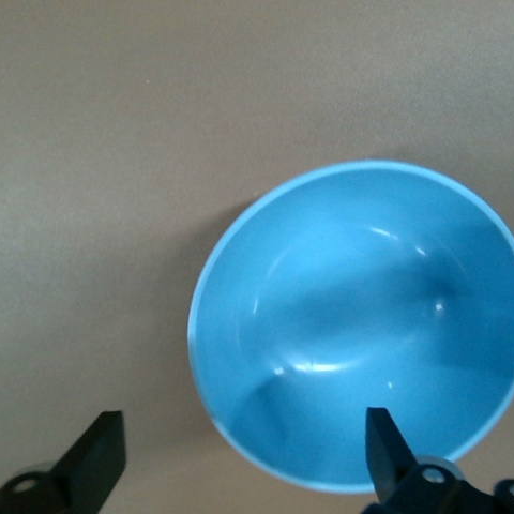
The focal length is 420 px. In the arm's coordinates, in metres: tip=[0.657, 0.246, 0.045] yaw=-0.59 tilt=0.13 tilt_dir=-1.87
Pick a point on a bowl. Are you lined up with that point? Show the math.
Bowl: pixel (371, 284)
Spot straight below the gripper: (247, 406)
Error right in the image: about 0.060 m
Error up in the image: about 0.041 m
Image right, in the arm's axes = (cos(yaw), sin(yaw)) = (cos(-0.59), sin(-0.59)) = (0.831, -0.556)
Image up, in the arm's axes = (-sin(yaw), cos(yaw)) = (0.556, 0.831)
Move = error right * image right + error up * image up = 0.060 * (0.831, -0.556) + 0.041 * (0.556, 0.831) = (0.073, 0.001) m
New position = tip + move = (0.657, 0.246) + (0.073, 0.001) = (0.730, 0.247) m
Length of the move = sqrt(0.073^2 + 0.001^2) = 0.073 m
Lined up (within 0.02 m)? 0.073 >= 0.02, so no
